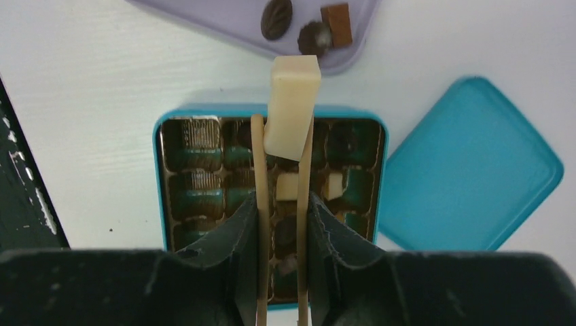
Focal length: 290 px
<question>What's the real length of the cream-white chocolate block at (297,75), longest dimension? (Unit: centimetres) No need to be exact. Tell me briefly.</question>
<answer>My estimate is 4cm.</answer>
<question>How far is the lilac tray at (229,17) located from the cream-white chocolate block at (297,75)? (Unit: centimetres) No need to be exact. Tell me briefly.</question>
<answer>My estimate is 18cm.</answer>
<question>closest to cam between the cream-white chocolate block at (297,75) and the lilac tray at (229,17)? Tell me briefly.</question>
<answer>The nearer one is the cream-white chocolate block.</answer>
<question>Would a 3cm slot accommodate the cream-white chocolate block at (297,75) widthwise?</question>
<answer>Yes</answer>
